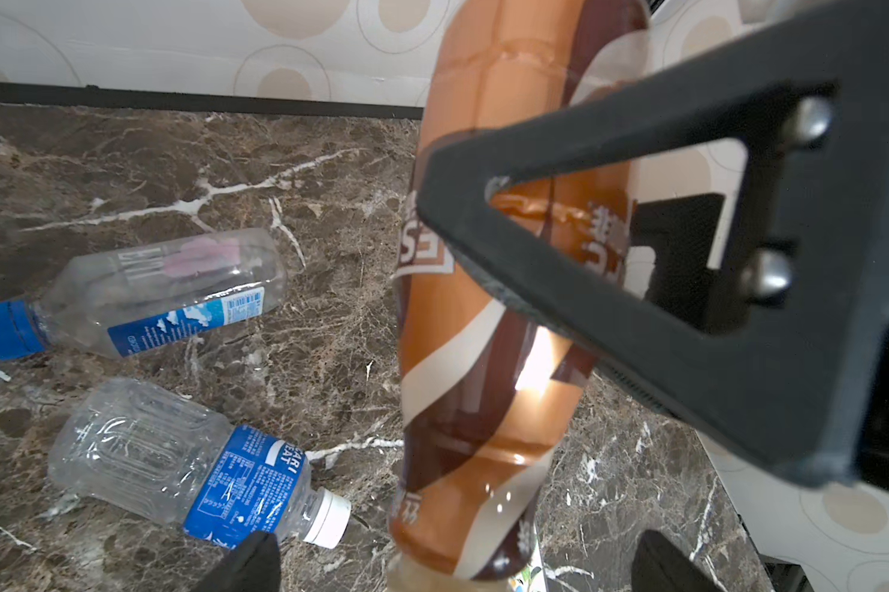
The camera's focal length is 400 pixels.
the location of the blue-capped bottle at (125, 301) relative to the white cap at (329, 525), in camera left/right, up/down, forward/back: 11.9 cm left, 13.4 cm up and 1.6 cm back
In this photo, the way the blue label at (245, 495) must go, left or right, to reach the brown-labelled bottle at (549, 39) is right.
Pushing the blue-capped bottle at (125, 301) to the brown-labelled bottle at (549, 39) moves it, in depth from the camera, closer
